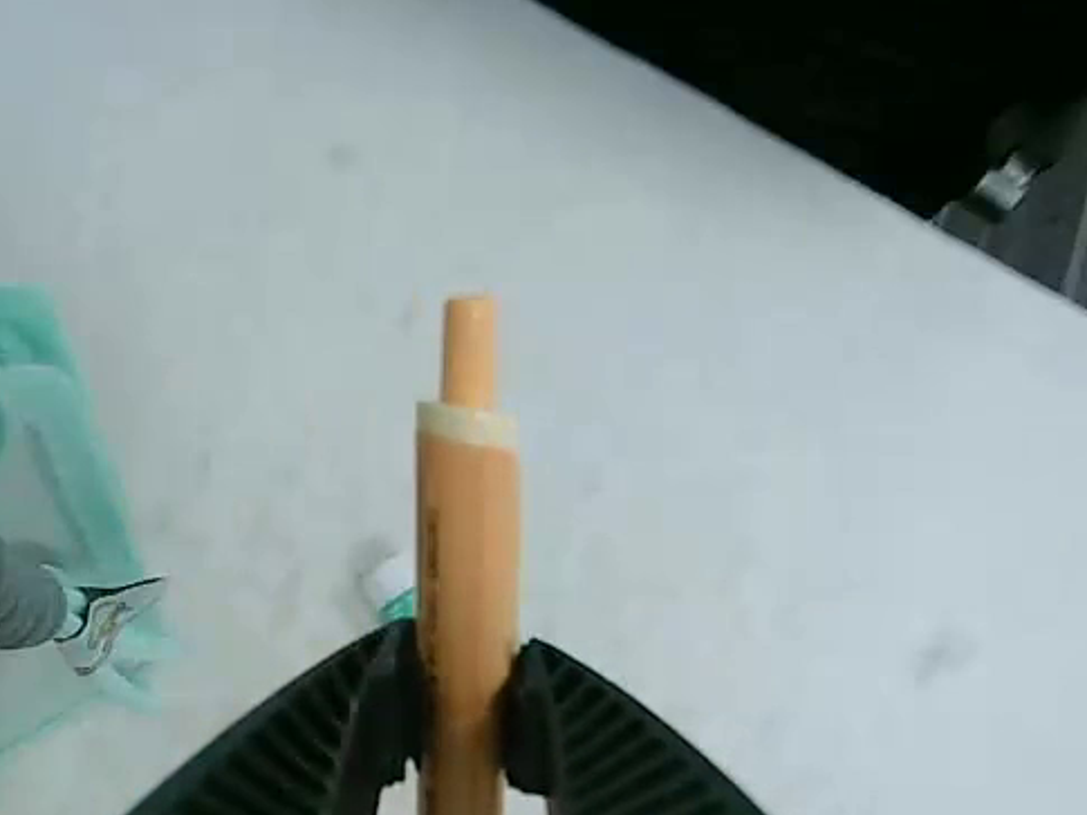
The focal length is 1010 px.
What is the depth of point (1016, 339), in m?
0.528
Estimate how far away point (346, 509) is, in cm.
39.5
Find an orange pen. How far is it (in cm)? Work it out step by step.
Pixel: (465, 632)
Opposite edges: (424, 663), (512, 663)
Apparent size = 512 - 424 = 88 px
Physical size ≈ 1.2 cm
Depth = focal length × physical size / apparent size = 1010 × 1.2 / 88 = 13.8 cm
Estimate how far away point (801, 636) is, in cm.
44.5
